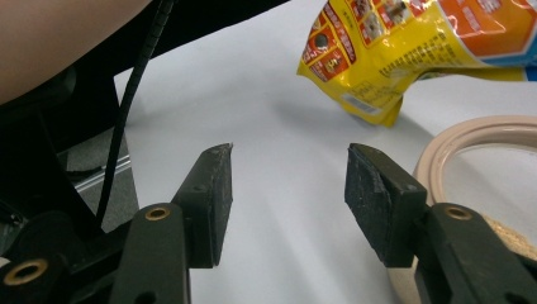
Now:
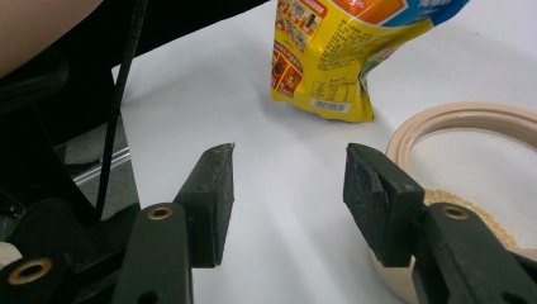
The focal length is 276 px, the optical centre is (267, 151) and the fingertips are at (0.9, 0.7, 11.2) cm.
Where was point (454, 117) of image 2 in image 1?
[497, 131]
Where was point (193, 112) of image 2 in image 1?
[198, 119]
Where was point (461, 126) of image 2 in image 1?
[505, 141]
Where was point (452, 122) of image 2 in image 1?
[496, 136]
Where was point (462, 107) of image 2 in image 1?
[508, 120]
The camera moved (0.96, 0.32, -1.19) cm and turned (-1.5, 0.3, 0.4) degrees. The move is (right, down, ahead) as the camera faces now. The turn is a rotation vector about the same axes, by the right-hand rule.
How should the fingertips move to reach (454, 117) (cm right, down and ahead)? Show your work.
Same point in image 1: (497, 131)
Lens distortion: small
Without the rotation = (497, 131) rotated by (1.5, -0.3, -0.4) degrees = (495, 122)
Shift in x = 495 - 454 = 41 px
Pixels from centre = 495 - 267 = 228 px
Depth = (focal length * move right - pixels from centre * move ahead) / shift = (276 * 0.96 - 228 * (-1.19)) / 41 = (264.96 - (-271.32)) / 41 = 536.28 / 41 = 13.1 cm
Right of the camera = (x - centre x) * depth / focal length = (454 - 267) * 13.1 / 276 = 8.9 cm
Down from the camera = (y - centre y) * depth / focal length = (117 - 151) * 13.1 / 276 = -1.6 cm
From the fingertips = (right, down, depth) - fingertips = (8.9, -1.6, 13.1) - (0.9, 0.7, 11.2) = (8.0, -2.3, 1.9) cm
Between the fingers? no
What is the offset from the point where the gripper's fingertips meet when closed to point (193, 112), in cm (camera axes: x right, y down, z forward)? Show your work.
Same point in image 1: (198, 119)
Lens distortion: small
Without the rotation = (198, 119) rotated by (1.5, -0.3, -0.4) degrees = (196, 112)
Shift in x = 196 - 193 = 3 px, too small to triangulate
Depth: about 30.9 cm
Right of the camera: about -8.4 cm
Down from the camera: about -4.5 cm
From the fingertips = (right, down, depth) - fingertips = (-8.4, -4.5, 30.9) - (0.9, 0.7, 11.2) = (-9.3, -5.2, 19.7) cm
Between the fingers? no
